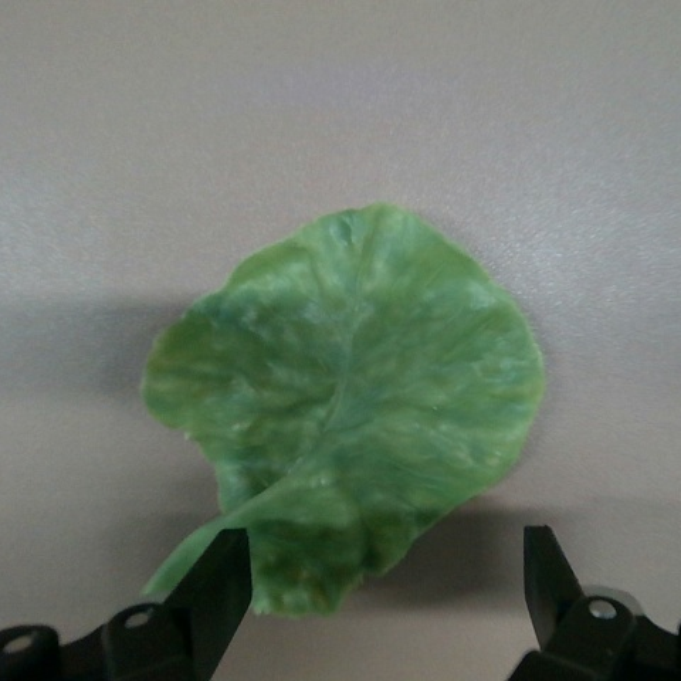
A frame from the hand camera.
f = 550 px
I need to move sideways to line up with the leaf, and the move is 0.010 metres left.
Ignoring sideways offset, the leaf is ahead of the fingertips along the gripper's pointing direction by 0.011 metres.
